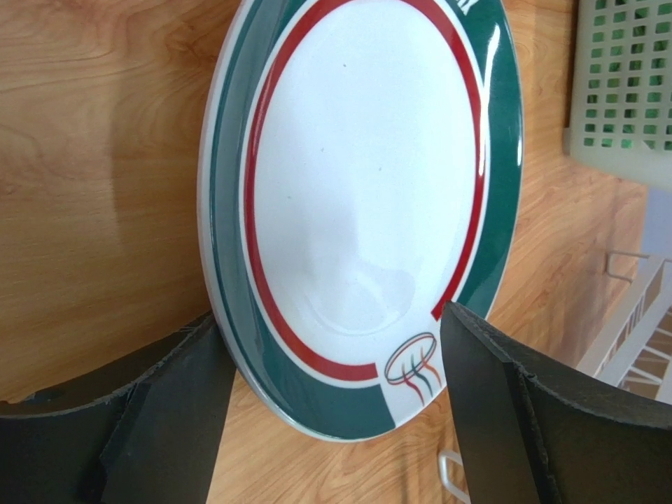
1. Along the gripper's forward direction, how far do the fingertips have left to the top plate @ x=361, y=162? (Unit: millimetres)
61mm forward.
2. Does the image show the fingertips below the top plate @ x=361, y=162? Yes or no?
Yes.
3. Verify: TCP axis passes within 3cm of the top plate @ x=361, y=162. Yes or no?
Yes
